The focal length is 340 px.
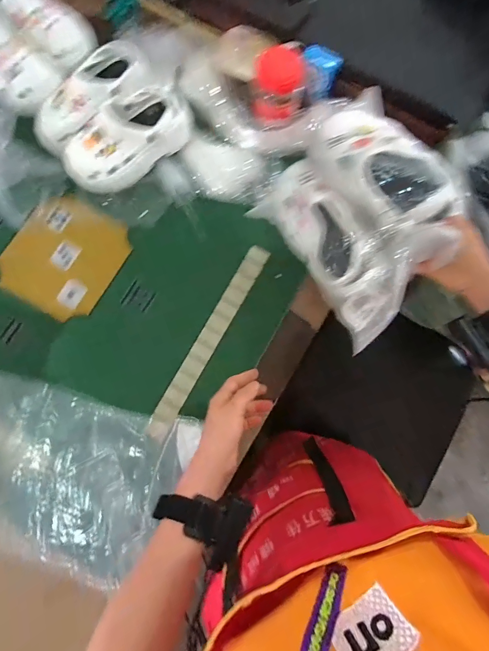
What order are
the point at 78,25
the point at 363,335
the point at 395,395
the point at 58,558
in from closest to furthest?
the point at 363,335 < the point at 58,558 < the point at 78,25 < the point at 395,395

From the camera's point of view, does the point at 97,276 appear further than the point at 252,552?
Yes

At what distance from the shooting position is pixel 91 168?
2.072ft

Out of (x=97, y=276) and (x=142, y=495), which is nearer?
(x=142, y=495)

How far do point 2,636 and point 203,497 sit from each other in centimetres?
60.4

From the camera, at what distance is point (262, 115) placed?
0.670 m

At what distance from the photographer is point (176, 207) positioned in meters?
0.683

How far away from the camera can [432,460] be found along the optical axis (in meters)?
0.897

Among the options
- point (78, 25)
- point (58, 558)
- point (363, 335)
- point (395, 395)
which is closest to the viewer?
point (363, 335)

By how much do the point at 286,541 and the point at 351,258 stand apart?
1.186 ft

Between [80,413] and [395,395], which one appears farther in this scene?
[395,395]

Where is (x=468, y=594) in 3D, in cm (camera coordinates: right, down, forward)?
(11.9, 14.0, 19.1)

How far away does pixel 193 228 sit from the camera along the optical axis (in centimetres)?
69.0

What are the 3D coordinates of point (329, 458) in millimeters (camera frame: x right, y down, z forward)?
(145, 222, 599)

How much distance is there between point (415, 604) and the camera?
0.201 meters

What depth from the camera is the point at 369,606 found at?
21.5 centimetres

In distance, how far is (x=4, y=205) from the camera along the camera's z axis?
2.080 ft

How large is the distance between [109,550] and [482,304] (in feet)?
2.252

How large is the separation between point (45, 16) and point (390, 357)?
44.33 inches

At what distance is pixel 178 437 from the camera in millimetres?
603

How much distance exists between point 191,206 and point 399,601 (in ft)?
2.147

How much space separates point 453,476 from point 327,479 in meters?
1.181

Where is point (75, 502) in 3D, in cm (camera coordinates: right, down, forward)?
(-28.8, 29.7, 62.2)
